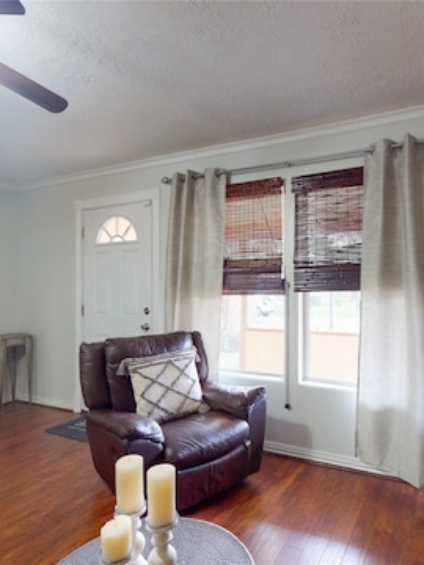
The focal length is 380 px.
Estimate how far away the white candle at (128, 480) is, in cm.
106.2
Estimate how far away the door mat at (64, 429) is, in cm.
328.8
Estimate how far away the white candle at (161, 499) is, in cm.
105.7
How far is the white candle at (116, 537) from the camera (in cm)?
95.2
